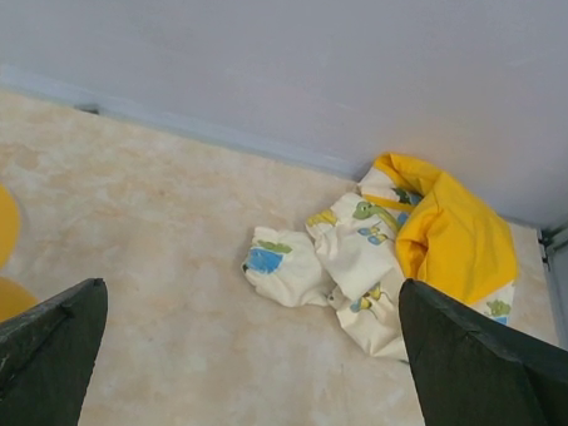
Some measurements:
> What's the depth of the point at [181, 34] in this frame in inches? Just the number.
19.7
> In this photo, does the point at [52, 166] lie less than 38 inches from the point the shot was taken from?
Yes.
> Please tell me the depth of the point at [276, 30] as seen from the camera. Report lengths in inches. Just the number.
19.2
